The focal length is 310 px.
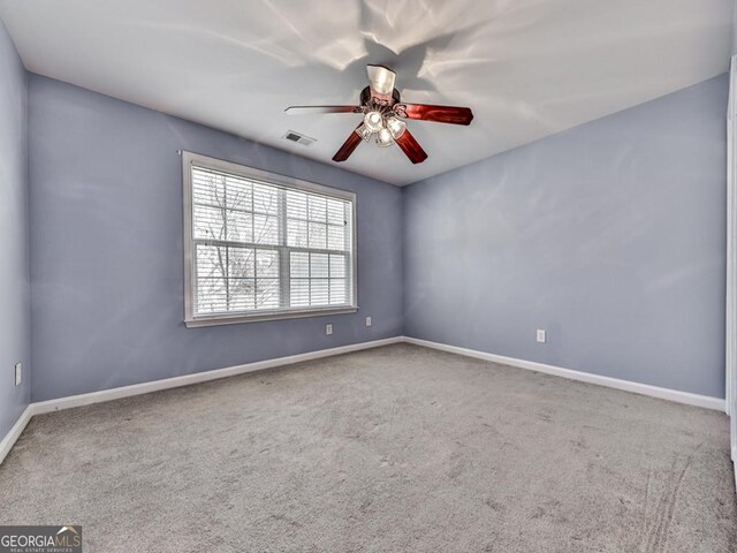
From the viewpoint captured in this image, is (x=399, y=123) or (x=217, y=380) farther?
(x=217, y=380)

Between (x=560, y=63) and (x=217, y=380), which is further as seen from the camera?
(x=217, y=380)

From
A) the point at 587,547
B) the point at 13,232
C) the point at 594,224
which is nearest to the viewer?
the point at 587,547

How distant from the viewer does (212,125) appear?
298 centimetres

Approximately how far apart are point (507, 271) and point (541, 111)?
1618 millimetres

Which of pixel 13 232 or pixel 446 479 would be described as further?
pixel 13 232

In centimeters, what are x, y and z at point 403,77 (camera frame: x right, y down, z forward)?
(25, -143, 222)

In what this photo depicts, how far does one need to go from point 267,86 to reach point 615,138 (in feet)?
9.85

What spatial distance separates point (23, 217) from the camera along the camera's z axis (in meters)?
2.12

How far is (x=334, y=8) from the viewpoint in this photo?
5.52 feet

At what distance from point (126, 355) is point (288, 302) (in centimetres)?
153

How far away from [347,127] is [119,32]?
1.70 meters

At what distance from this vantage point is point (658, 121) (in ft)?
8.27

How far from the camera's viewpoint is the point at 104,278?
249 centimetres

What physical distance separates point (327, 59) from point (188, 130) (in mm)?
1660

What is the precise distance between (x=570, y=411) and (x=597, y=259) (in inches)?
56.3

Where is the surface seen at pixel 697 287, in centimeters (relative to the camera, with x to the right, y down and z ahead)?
(251, 8, 235)

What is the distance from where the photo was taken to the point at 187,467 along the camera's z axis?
1.60 metres

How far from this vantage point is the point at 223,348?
309cm

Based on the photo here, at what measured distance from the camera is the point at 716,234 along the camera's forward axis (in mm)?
2271

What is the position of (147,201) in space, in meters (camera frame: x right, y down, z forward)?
(-1.93, -0.66, 2.70)

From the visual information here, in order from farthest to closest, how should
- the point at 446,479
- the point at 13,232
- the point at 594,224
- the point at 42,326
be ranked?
the point at 594,224 > the point at 42,326 > the point at 13,232 > the point at 446,479

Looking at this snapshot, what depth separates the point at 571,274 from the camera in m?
3.00
